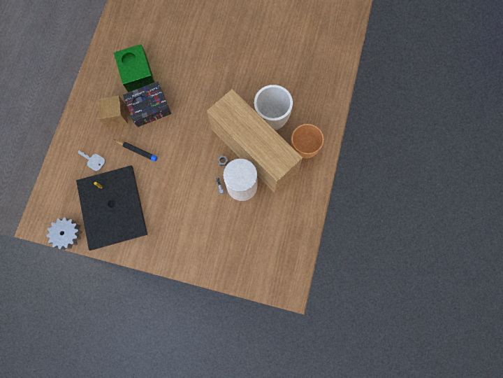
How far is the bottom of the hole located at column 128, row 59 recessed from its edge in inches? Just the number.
0.3
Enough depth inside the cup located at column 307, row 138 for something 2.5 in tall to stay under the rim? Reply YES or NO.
NO
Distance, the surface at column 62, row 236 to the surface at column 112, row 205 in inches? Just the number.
3.8
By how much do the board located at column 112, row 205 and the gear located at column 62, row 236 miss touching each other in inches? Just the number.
0.3
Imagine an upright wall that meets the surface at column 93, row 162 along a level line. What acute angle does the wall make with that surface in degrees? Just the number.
90
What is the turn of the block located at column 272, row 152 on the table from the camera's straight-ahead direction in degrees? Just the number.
39
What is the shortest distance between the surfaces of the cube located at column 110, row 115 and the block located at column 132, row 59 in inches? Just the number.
1.0
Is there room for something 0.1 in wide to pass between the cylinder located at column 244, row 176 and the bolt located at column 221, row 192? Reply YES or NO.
YES
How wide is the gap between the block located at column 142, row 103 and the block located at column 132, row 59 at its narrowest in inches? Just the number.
0.5
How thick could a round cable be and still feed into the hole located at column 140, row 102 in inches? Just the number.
1.1
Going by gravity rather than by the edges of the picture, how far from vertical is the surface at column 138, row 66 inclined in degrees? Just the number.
90
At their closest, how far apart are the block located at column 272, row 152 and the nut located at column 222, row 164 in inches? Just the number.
0.7
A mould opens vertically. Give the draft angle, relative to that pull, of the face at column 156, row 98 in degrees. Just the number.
90
